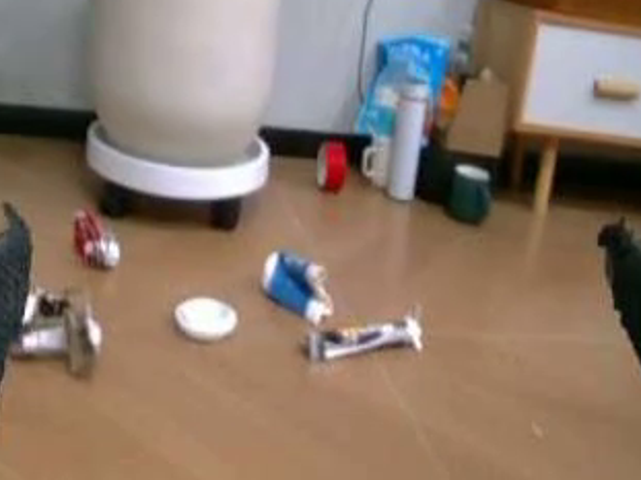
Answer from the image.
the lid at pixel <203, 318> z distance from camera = 100cm
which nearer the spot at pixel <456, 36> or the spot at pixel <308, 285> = the spot at pixel <308, 285>
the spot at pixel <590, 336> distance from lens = 121cm
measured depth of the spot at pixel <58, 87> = 163cm
